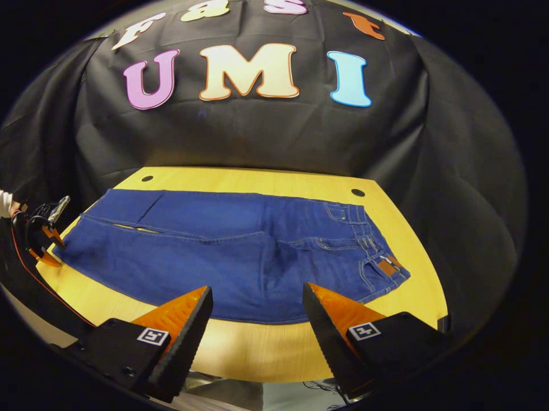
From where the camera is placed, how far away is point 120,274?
253mm

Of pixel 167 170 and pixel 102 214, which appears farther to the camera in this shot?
pixel 167 170

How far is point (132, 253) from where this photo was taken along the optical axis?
11.94 inches

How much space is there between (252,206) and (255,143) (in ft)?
0.972

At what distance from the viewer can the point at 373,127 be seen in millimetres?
580

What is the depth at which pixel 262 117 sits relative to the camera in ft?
1.869

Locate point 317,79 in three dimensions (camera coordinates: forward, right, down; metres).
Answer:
(0.480, 0.164, -0.490)

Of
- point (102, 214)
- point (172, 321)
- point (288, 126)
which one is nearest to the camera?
point (172, 321)

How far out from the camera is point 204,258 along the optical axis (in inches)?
12.80

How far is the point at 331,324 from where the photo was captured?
8.6 centimetres

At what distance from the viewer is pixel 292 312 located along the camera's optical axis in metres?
0.252

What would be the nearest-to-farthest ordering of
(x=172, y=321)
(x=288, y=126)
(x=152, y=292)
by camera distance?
(x=172, y=321), (x=152, y=292), (x=288, y=126)

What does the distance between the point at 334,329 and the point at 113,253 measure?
45.7 centimetres

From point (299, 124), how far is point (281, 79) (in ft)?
0.656

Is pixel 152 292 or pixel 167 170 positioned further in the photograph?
pixel 167 170

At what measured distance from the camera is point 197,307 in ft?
0.329

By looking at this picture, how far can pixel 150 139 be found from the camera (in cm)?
58.5

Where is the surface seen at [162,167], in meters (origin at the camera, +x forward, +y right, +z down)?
(0.690, -0.486, -0.195)

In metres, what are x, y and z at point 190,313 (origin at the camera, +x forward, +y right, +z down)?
(0.092, -0.053, 0.080)

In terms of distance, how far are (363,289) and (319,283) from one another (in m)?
0.091

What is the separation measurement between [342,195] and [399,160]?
39.0 centimetres

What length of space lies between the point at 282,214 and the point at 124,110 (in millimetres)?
804

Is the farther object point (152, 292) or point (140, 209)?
point (140, 209)
